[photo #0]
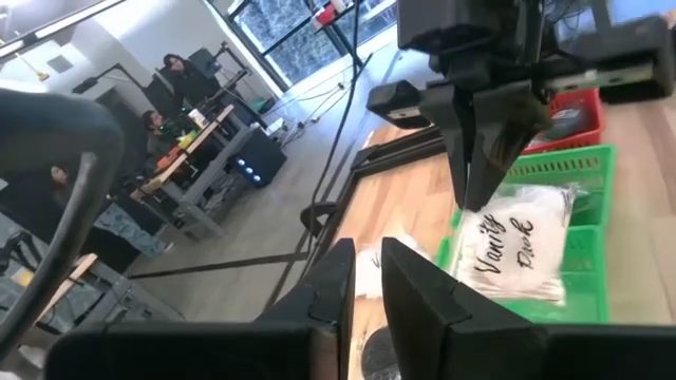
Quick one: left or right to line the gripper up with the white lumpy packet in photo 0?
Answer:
Right
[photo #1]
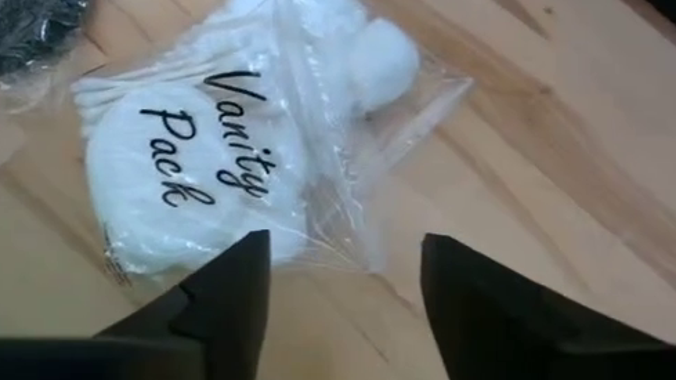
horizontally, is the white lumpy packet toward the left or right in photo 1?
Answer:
Left
